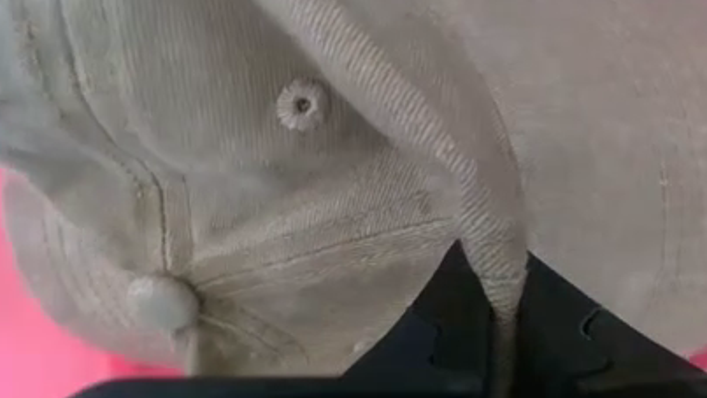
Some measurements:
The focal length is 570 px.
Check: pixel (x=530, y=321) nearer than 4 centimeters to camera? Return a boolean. False
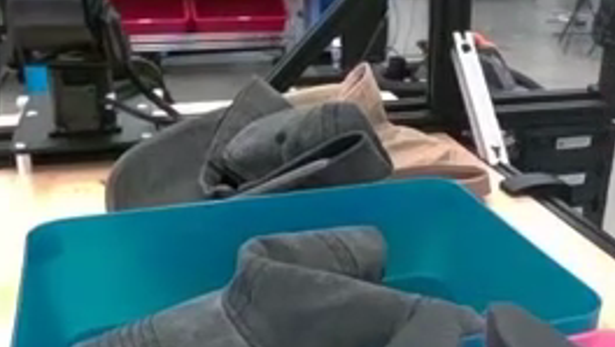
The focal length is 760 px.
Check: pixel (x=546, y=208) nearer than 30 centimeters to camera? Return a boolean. False
